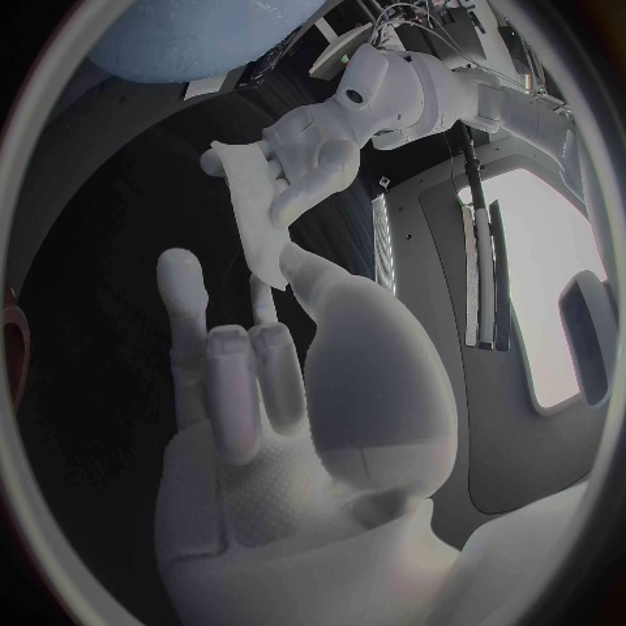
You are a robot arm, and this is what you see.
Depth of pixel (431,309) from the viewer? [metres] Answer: roughly 1.30 metres
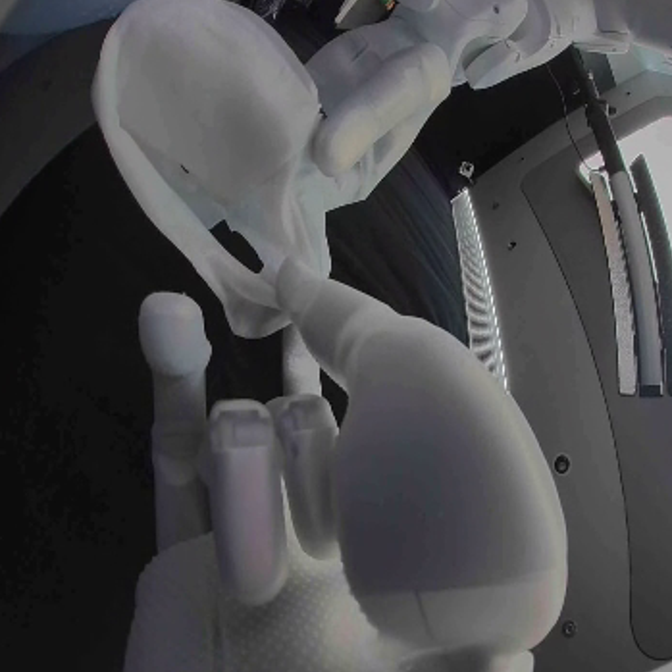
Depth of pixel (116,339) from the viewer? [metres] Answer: roughly 0.39 metres
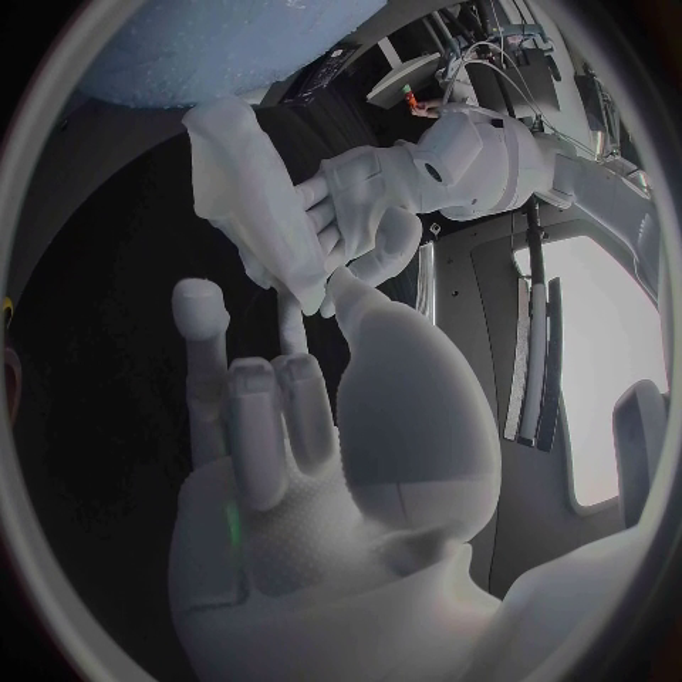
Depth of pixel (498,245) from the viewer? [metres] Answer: roughly 1.69 metres
